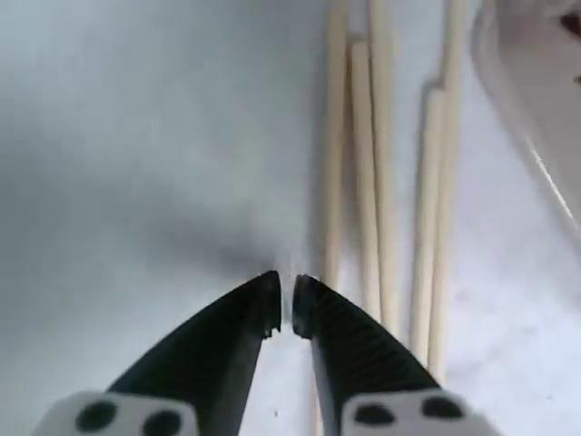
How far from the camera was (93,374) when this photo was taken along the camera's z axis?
5.56 inches

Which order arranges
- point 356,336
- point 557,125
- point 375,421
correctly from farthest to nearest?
point 557,125 → point 356,336 → point 375,421

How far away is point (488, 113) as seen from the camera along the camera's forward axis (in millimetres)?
141

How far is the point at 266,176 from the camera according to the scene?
0.451 feet

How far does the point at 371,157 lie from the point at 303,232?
1.37 inches

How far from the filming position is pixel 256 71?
0.131 meters

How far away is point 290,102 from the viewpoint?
0.440ft

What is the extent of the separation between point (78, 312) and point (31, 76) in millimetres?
75

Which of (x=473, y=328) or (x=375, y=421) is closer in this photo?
(x=375, y=421)

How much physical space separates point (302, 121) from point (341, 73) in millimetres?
20

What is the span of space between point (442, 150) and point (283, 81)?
0.059m

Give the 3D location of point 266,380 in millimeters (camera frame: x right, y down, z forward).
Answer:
(-12, 58, 147)

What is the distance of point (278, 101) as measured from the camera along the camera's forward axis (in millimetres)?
134

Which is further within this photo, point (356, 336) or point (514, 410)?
point (514, 410)

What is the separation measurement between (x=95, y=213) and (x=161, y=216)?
0.020 m

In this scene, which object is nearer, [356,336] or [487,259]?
[356,336]

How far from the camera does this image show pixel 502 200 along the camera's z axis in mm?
148

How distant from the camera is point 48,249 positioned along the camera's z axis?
0.132 meters

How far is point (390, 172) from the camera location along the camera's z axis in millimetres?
142

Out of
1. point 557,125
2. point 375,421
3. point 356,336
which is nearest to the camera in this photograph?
point 375,421

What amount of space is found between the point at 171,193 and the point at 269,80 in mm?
49

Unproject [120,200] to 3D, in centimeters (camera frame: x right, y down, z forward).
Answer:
(-5.8, -0.6, 13.2)

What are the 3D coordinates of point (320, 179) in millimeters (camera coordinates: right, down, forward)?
(7, -13, 140)
